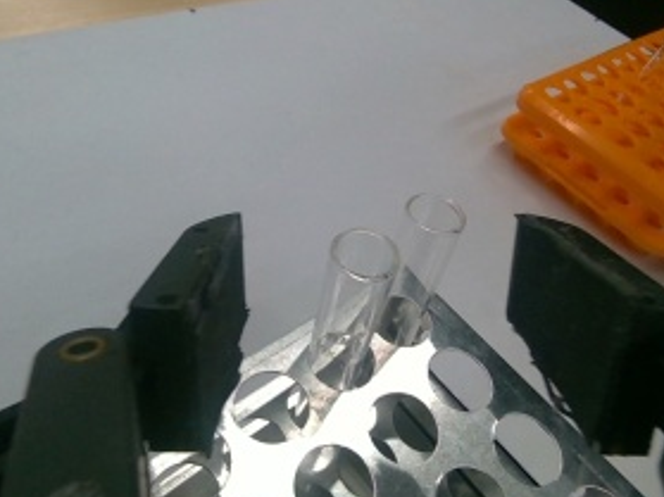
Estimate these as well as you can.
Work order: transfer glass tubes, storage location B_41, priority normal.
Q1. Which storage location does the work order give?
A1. B_41

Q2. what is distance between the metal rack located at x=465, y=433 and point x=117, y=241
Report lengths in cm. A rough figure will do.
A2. 18 cm.

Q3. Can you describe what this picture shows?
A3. Two clear glass tubes stand in a silver metal rack between dark gripper fingers, with an orange plastic rack off to the right on a pale surface.

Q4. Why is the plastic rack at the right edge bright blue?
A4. The plastic rack at the right edge is orange, not blue.

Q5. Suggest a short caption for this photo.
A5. A gripper poised around two clear tubes in a metal rack.

